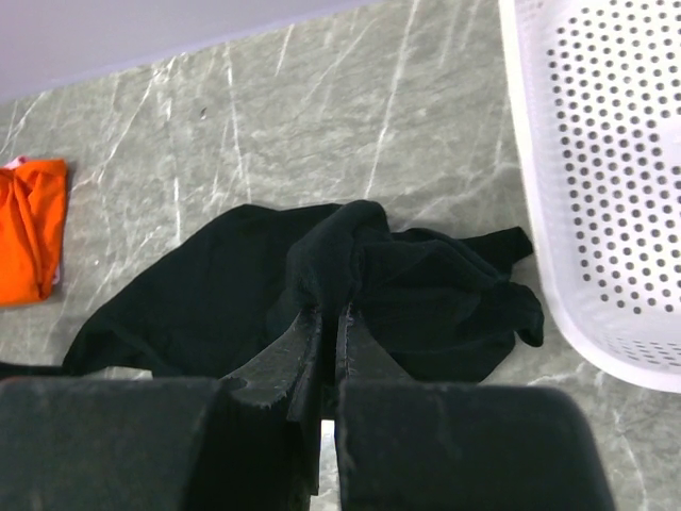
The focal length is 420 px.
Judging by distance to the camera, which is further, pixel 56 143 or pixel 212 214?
pixel 56 143

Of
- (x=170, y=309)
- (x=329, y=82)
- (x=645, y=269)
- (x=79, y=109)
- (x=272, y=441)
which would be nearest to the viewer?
(x=272, y=441)

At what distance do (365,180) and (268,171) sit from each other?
0.119 meters

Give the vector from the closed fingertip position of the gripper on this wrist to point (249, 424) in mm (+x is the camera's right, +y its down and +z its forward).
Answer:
(-5, -1, -106)

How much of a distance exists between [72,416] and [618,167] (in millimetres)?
406

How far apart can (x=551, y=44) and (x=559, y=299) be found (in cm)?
24.1

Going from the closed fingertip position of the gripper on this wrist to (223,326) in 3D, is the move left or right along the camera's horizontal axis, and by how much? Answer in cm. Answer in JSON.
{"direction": "left", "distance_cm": 13.7}

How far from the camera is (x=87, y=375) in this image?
55.0cm

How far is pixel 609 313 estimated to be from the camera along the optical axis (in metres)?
0.336

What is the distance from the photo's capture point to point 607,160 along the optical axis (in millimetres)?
348

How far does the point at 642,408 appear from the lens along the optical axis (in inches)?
12.92

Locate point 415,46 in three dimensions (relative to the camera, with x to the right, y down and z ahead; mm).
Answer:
(68, -212, 425)

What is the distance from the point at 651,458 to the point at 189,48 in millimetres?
651

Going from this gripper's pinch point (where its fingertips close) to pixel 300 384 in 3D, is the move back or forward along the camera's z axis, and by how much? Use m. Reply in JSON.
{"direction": "back", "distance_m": 0.075}

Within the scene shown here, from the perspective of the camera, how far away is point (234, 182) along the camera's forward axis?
19.50 inches

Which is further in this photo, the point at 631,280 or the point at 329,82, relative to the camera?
the point at 329,82

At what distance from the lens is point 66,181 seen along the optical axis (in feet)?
1.988

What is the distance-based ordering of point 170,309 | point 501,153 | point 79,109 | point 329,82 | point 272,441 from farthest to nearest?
point 79,109
point 170,309
point 329,82
point 501,153
point 272,441

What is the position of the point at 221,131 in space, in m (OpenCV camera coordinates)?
(-0.156, -0.149, 0.509)

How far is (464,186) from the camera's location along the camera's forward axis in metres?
0.395

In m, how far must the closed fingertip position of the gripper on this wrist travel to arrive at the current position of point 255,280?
0.327

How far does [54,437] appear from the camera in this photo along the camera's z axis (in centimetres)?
3.1

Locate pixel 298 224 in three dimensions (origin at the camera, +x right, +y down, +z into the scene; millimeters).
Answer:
(-55, -32, 452)

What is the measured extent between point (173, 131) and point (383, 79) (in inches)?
11.15

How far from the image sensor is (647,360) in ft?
0.904

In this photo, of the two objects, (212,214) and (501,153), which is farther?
(212,214)

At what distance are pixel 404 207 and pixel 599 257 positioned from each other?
17.6 cm
